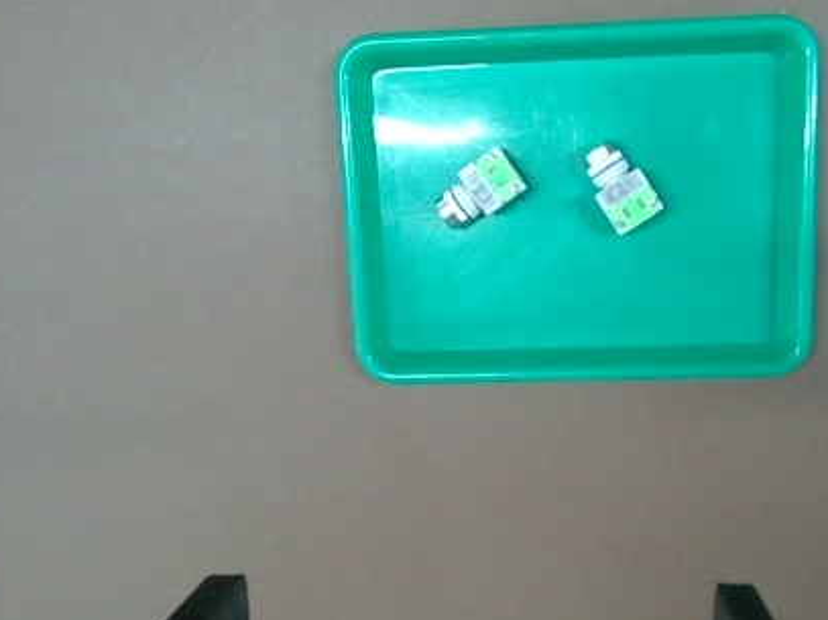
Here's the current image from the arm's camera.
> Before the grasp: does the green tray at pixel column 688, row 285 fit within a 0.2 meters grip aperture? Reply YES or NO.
NO
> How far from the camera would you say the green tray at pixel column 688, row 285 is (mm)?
591
